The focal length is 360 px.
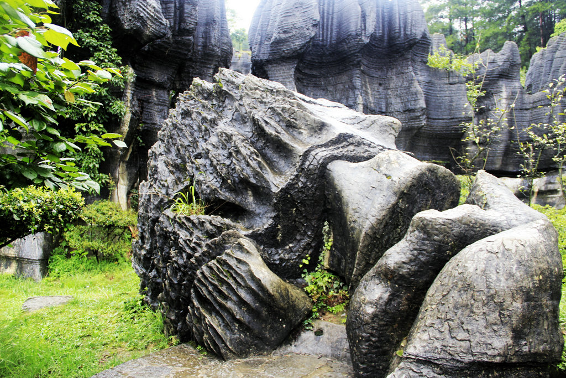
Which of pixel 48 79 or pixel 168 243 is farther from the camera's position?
pixel 168 243

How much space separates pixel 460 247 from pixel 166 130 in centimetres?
530

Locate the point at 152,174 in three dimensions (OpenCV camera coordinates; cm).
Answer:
(-230, -25, 633)

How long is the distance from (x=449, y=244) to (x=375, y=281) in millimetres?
749

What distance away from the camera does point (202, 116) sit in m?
6.31

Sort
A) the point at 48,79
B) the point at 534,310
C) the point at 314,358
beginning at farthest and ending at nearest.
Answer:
the point at 314,358 > the point at 534,310 > the point at 48,79

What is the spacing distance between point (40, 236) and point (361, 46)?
37.8 ft

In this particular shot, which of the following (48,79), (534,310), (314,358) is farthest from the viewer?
(314,358)

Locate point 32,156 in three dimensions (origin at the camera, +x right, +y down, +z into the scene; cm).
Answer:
(-188, -25, 270)

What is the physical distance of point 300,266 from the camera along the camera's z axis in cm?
507

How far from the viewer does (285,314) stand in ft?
14.0

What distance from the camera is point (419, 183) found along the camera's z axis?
160 inches

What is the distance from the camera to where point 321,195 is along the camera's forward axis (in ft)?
16.4

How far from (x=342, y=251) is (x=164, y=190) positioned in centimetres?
315

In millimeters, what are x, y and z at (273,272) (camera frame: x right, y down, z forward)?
(-127, 1153, 4988)

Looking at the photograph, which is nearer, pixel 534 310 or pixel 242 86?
pixel 534 310

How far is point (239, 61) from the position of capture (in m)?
16.5

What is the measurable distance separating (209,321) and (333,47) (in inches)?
451

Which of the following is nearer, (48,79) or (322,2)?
(48,79)

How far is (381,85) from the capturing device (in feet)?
44.2

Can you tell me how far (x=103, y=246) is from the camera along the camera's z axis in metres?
9.57

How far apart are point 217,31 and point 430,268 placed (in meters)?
12.0

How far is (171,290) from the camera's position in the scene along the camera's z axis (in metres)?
5.15
